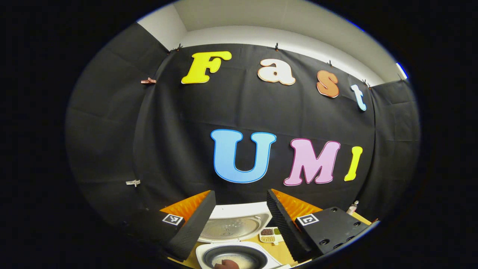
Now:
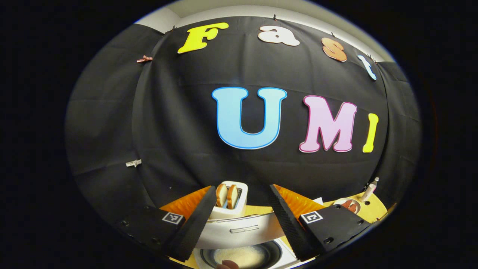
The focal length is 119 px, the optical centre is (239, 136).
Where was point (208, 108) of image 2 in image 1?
[206, 145]
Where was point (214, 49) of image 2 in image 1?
[215, 85]
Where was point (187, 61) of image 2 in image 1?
[189, 94]
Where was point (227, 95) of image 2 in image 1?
[224, 137]
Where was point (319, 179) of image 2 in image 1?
hidden
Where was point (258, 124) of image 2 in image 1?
[249, 164]
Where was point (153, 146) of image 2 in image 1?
[152, 170]
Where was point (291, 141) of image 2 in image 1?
[277, 177]
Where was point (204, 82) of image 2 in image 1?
[205, 121]
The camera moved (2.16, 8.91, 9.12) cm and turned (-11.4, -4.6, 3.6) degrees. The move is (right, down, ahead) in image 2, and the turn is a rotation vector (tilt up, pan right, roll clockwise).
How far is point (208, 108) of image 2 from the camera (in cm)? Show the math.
Match in image 1: (206, 145)
Lens distortion: too large to triangulate
Depth by eye ≈ 51.4 cm
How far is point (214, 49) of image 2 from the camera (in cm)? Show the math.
Match in image 1: (215, 85)
Lens distortion: too large to triangulate
Depth by eye ≈ 45.0 cm
